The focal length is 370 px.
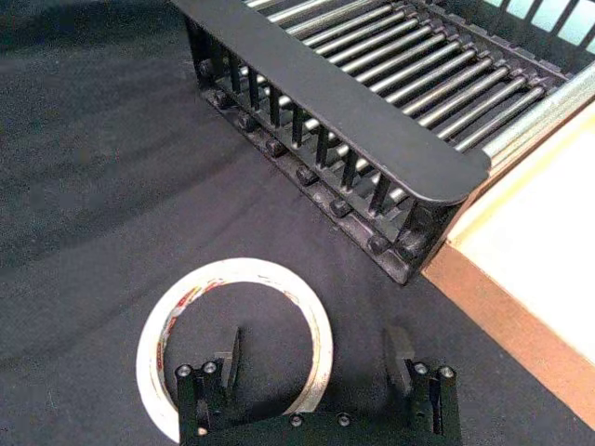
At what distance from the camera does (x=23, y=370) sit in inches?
6.87

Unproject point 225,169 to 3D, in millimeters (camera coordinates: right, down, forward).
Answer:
(-50, -40, 249)

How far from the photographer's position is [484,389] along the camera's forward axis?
0.174 meters

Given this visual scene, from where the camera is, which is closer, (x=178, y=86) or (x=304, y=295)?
(x=304, y=295)

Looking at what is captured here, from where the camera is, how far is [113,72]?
30.7 centimetres

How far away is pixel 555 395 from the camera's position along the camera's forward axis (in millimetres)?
174

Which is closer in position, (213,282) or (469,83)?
(213,282)

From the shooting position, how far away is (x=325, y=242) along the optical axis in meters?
0.219

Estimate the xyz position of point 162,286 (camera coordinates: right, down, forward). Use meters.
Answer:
(-0.075, 0.032, 0.200)

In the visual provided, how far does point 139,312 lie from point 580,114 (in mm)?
284

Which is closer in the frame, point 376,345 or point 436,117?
point 376,345

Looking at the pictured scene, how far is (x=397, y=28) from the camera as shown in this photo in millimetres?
327

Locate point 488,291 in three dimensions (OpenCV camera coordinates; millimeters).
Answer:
(90, 30, 173)

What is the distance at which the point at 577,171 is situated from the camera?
0.251 meters

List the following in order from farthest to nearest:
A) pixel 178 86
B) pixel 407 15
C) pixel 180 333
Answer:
pixel 407 15 > pixel 178 86 > pixel 180 333

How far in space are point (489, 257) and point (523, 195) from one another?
0.194ft

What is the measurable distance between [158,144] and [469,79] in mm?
251

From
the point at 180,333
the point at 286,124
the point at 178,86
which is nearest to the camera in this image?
the point at 180,333

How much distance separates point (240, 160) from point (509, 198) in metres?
0.180

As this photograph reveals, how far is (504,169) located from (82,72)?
33.1cm

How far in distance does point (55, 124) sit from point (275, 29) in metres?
0.191

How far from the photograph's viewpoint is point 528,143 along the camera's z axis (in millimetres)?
191

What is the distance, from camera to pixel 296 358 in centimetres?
18.1
